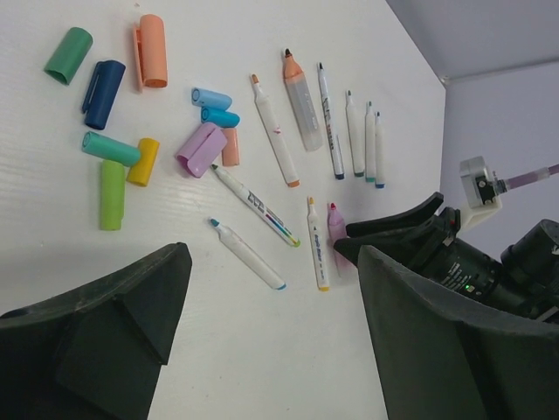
- Which is the more distant of point column 65, row 152 and point column 396, row 118?
Options: point column 396, row 118 | point column 65, row 152
- point column 396, row 118
- Could you estimate how far point column 175, row 353 is from the camera?
Options: 1.158 m | 0.539 m | 2.486 m | 0.251 m
- 0.251 m
- In this photo, does point column 134, row 173 lie less than 0.3 m from the point the shot was taken from?
Options: No | Yes
- Yes
- how about point column 120, row 322, is it farther than 0.2 m from the camera
Options: No | Yes
- No
- Is the distance from the camera to point column 241, row 52 smaller than the distance from the camera to point column 355, row 79?
Options: Yes | No
- Yes
- For the log: distance between point column 241, row 52 and point column 175, row 353?
Options: 0.140 m | 0.248 m
- 0.248 m
